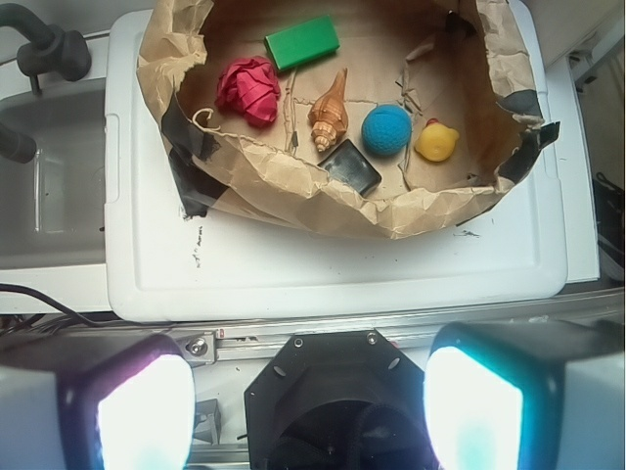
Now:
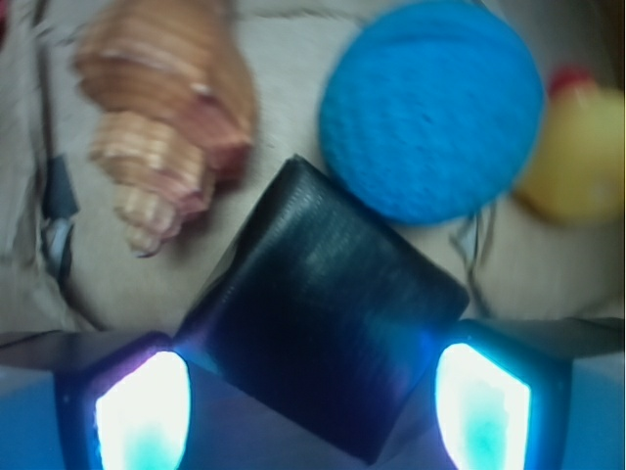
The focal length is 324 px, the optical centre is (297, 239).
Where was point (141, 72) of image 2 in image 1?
[328, 114]
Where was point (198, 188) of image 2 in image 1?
[334, 138]
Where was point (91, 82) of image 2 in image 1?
[316, 115]
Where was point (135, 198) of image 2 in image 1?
[322, 138]
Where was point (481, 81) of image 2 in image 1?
[390, 120]
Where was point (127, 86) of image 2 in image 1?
[325, 116]
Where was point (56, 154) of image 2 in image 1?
[295, 130]
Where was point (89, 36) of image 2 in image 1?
[316, 105]
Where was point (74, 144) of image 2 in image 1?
[299, 128]
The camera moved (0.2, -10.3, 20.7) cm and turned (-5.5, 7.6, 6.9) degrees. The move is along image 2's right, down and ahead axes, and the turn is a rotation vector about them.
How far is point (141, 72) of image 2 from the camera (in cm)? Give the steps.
Same point in image 1: (328, 114)
Lens distortion: too large to triangulate
Depth by eye ≈ 4.9 cm
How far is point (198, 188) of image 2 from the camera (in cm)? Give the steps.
Same point in image 1: (334, 138)
Lens distortion: small
Corrected for the turn = (334, 138) rotated by (5.5, -7.6, -6.9) degrees = (277, 102)
Disparity in y = 102 − 188 = -86 px
Pixels from centre = 102 − 239 = -137 px
Depth = (focal length × move down − pixels from centre × move ahead) ÷ disparity = (324 × (-10.3) − (-137) × 20.7) ÷ (-86) = (-3337.2 − (-2835.9)) ÷ (-86) = -501.3 ÷ (-86) = 5.8 cm
